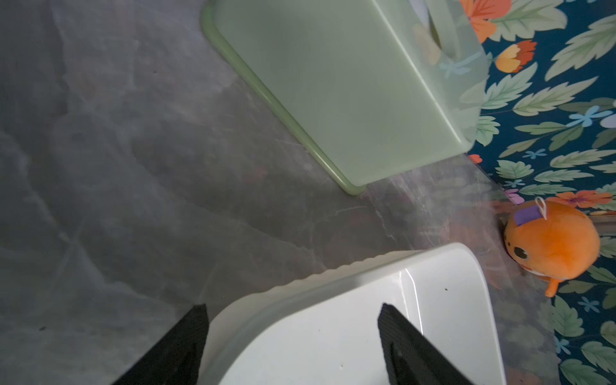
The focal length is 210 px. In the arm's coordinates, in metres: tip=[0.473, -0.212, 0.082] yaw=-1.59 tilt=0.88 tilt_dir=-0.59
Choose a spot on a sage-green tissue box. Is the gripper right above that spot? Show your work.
Sage-green tissue box: at (369, 74)
Where the gripper would land: (249, 293)
Error right in the image ≈ 0.036 m
Error up in the image ≈ 0.119 m
Image right, in the arm's axes = (cos(yaw), sin(yaw)) = (cos(-1.59), sin(-1.59)) = (-0.019, -1.000)
Image up, in the arm's axes = (-sin(yaw), cos(yaw)) = (1.000, -0.019)
Move = error right * image right + error up * image up = 0.036 * (-0.019, -1.000) + 0.119 * (1.000, -0.019) = (0.118, -0.038) m
New position = tip + move = (0.473, -0.212) + (0.118, -0.038) = (0.591, -0.250) m
Length of the move = sqrt(0.118^2 + (-0.038)^2) = 0.124 m
Lined up (within 0.02 m)? 0.124 >= 0.02, so no
